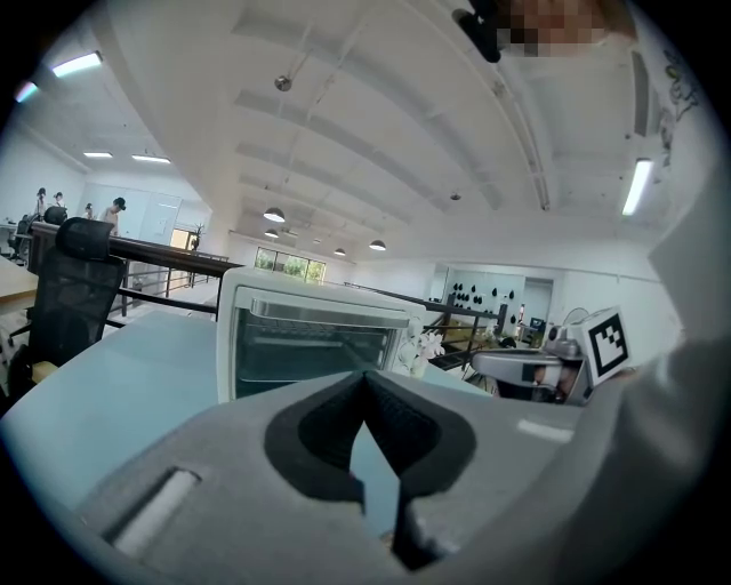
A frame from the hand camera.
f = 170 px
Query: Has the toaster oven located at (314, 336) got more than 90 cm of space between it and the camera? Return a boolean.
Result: false
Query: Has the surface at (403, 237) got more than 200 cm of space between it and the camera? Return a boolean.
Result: true
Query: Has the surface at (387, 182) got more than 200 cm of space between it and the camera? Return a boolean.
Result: true
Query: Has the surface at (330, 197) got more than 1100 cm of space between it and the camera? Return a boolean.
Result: false
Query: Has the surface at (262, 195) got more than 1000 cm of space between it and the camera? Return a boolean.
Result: false
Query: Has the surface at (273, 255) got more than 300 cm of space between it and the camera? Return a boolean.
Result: true
